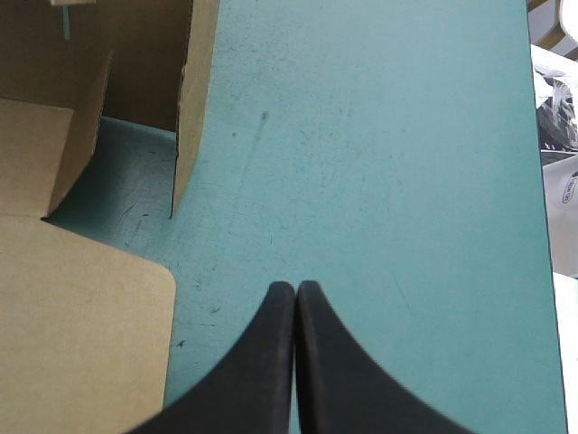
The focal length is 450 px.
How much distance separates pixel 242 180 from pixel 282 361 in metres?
0.310

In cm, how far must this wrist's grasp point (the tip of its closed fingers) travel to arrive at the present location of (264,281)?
23.5

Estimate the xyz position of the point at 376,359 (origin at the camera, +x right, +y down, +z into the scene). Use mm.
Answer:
(70, 129, 355)

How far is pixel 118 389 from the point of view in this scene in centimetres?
29.2

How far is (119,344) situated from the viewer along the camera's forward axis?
30.3cm

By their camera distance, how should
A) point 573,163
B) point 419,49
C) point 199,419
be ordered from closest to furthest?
point 199,419 < point 419,49 < point 573,163

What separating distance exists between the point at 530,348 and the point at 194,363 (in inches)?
11.63

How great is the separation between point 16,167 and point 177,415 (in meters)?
0.326

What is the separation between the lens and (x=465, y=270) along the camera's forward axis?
1.359 ft

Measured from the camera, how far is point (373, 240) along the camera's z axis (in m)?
0.398

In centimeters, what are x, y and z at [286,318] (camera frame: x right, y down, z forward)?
(0.0, 2.7, 9.7)

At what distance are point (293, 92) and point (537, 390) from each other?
0.346 meters

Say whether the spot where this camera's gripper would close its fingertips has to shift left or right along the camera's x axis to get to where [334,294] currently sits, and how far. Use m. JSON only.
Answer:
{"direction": "right", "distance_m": 0.037}

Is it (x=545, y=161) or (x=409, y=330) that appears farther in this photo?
(x=545, y=161)

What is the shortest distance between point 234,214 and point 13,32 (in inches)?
7.75

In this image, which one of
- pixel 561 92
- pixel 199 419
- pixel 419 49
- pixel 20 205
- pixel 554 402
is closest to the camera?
pixel 199 419

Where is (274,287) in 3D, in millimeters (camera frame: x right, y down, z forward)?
(-4, 23, 111)

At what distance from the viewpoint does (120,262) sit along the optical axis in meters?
0.326

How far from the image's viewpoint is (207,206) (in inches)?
14.38

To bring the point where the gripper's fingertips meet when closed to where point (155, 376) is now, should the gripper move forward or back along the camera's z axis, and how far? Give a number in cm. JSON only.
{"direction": "forward", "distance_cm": 17.9}

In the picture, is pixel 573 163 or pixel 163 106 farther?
pixel 573 163

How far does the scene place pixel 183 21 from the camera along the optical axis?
284 mm

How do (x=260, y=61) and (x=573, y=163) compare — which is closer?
(x=260, y=61)

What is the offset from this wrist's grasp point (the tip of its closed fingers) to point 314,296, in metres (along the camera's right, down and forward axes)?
(0.005, -0.008, -0.014)

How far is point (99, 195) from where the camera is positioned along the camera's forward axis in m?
0.343

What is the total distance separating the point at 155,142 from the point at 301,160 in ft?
0.422

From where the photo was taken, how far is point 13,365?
0.279 m
